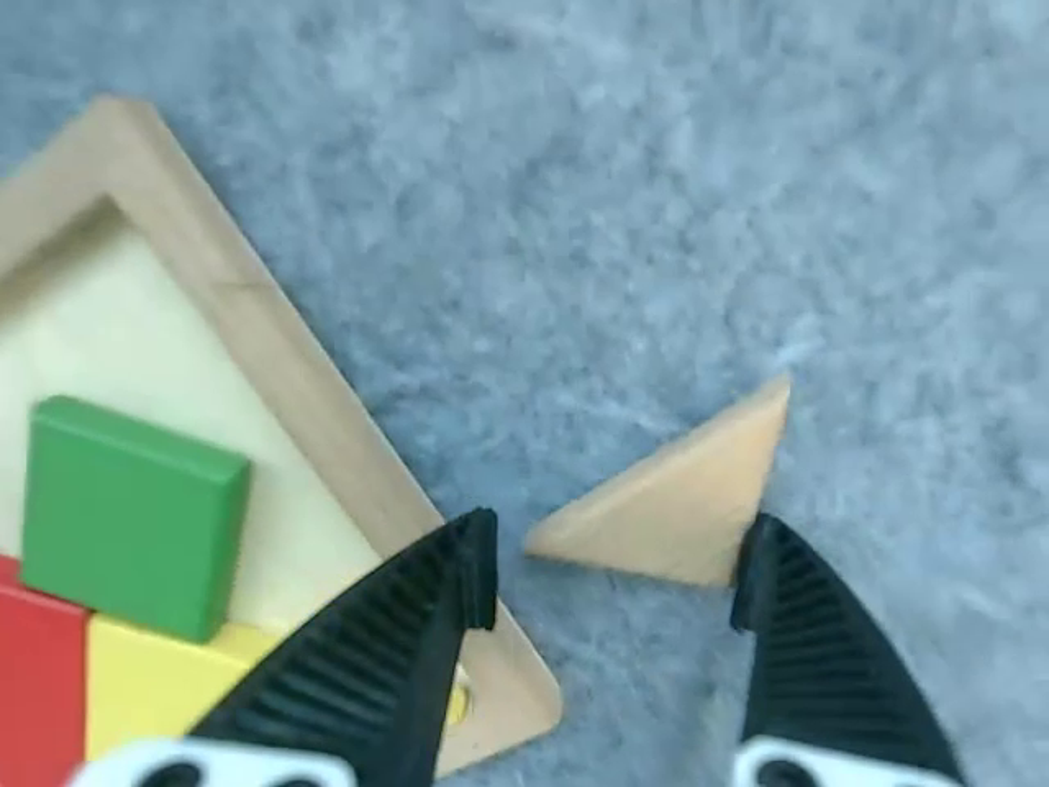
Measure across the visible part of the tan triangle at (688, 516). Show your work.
True span ≈ 2.4 cm
Opposite edges: (651, 456), (730, 585)
Span in the image = √((730 - 651)² + (585 - 456)²) = 151 px
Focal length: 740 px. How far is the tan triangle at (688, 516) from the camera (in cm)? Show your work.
Depth = focal length × true span / span in the image = 740 × 2.4 / 151 = 11.8 cm
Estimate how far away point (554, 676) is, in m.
0.135
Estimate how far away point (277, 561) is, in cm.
13.2
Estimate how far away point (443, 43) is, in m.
0.104
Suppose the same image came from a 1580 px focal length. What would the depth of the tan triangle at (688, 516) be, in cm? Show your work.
Depth = focal length × true span / span in the image = 1580 × 2.4 / 151 = 25.1 cm
